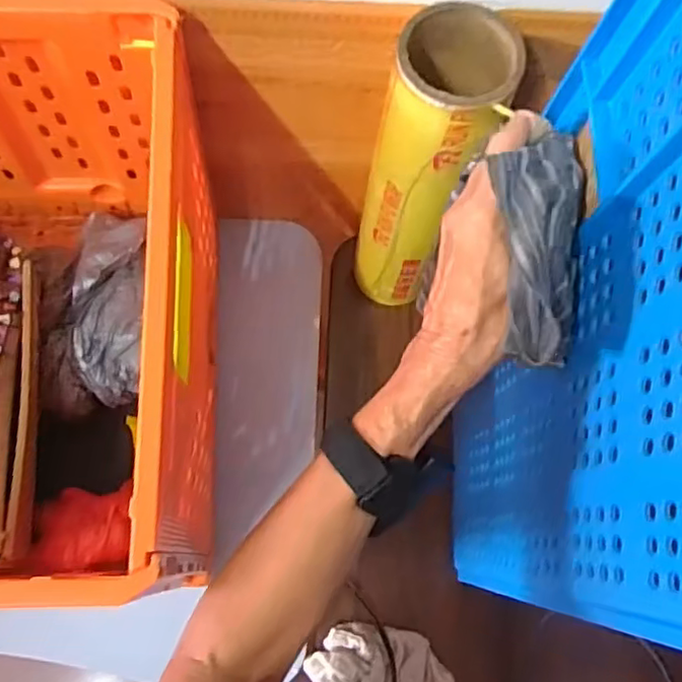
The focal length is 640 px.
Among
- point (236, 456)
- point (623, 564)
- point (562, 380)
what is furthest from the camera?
point (236, 456)

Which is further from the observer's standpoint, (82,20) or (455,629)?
(455,629)

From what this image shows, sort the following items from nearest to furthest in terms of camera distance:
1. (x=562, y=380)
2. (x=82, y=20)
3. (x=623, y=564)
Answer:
(x=623, y=564) < (x=562, y=380) < (x=82, y=20)

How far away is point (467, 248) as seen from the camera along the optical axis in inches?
13.51

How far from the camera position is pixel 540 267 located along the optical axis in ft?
1.067

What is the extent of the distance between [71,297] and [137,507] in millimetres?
316

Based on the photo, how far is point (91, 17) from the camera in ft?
1.472

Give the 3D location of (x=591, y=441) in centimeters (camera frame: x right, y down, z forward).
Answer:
(13.6, 5.6, 35.4)

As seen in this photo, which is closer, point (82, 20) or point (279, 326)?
point (82, 20)

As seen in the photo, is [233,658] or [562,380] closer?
[233,658]

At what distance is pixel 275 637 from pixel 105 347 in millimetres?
340

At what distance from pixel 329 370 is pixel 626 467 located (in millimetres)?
394

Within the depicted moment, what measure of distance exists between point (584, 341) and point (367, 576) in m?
0.348

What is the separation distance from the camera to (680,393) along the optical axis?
283 mm

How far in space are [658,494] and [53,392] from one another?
0.499m

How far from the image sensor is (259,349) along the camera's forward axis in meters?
0.663

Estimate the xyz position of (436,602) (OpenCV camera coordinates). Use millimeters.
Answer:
(92, 252, 603)

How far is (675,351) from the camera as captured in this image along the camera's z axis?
0.950 feet

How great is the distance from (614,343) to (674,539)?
0.110 m

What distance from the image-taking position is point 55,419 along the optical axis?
1.874ft

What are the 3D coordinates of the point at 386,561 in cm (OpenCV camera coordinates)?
(4.4, 21.8, 61.8)

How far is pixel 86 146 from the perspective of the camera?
0.594 meters

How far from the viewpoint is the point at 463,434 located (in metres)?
0.610
